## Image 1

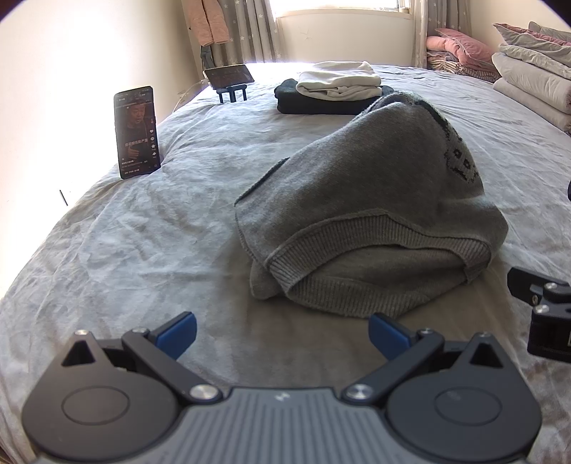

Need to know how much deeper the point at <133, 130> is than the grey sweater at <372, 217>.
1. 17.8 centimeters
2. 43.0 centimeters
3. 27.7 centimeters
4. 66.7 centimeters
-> 1
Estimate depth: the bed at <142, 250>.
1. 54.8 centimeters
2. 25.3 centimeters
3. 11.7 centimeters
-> 2
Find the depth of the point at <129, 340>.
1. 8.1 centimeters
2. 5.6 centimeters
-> 1
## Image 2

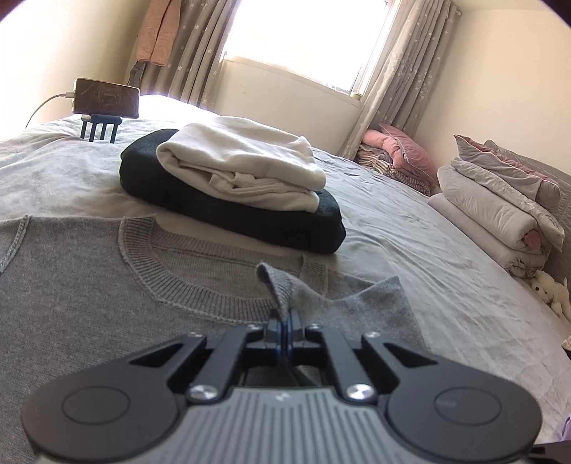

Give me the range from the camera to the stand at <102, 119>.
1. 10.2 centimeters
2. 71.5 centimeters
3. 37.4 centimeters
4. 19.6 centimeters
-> 3
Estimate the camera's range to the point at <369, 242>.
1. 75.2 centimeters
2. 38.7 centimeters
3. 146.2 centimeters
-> 2
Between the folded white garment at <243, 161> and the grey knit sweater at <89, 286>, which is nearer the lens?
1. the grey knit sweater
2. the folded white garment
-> 1
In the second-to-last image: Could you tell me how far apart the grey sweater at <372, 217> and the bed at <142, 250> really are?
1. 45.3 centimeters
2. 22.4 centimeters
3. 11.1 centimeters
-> 2
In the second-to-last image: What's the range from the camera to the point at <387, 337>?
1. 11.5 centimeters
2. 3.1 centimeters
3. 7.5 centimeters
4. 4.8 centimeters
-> 1
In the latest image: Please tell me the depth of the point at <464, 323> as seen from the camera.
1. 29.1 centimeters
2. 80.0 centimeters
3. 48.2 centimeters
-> 1
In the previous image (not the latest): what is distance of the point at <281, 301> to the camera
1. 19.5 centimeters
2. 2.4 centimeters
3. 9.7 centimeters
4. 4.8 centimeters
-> 1
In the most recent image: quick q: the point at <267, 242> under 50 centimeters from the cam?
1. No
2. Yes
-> 2
